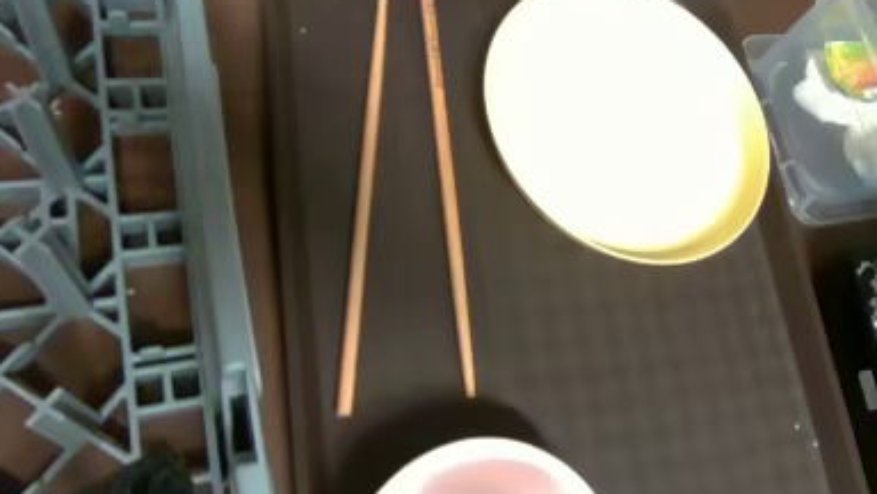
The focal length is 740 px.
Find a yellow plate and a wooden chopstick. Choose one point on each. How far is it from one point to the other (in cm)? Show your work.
Yellow plate: at (626, 120), depth: about 45.2 cm
Wooden chopstick: at (377, 53), depth: about 40.8 cm
Offset in the image plane: about 14.5 cm
Depth offset = 45.2 - 40.8 = 4.4 cm
Distance = sqrt(offset in the image plane^2 + depth offset^2) = sqrt(14.5^2 + 4.4^2) = 15.2 cm
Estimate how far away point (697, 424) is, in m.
0.40
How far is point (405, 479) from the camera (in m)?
0.29
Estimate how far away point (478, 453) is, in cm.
30.9
